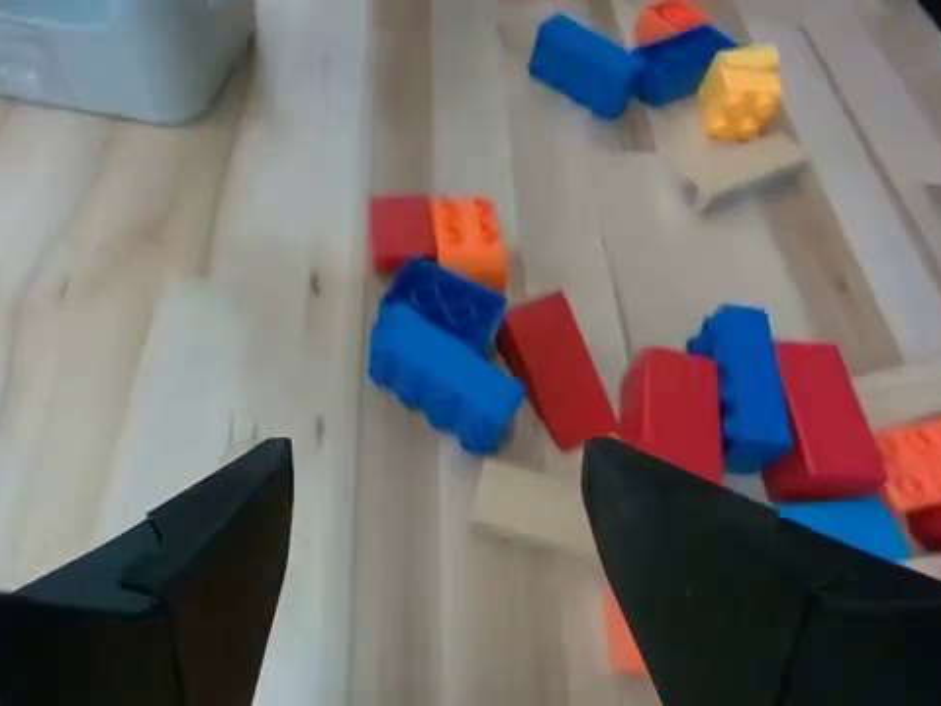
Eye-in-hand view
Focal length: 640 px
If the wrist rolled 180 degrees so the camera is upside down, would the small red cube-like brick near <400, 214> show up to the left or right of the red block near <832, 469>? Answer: Right
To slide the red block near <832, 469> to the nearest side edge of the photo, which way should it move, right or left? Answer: Right
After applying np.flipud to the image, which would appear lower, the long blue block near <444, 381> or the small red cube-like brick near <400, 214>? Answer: The small red cube-like brick
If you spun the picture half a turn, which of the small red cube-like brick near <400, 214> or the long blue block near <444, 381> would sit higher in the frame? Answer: The long blue block
